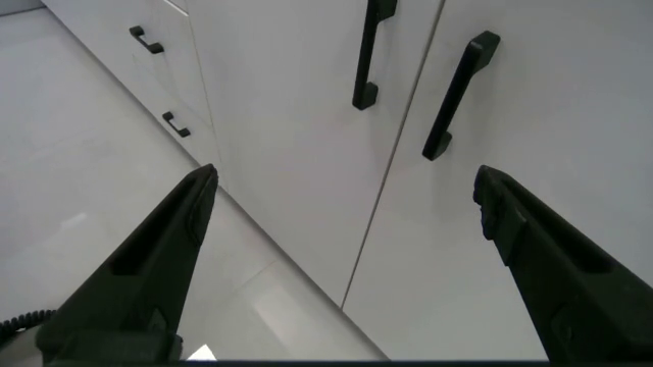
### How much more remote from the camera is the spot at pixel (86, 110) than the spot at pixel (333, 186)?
68.4 cm

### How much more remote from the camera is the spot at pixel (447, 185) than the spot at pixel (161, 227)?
19.8 cm

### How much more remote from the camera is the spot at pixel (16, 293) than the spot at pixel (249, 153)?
16.0 cm

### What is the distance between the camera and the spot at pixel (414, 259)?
37.8 cm

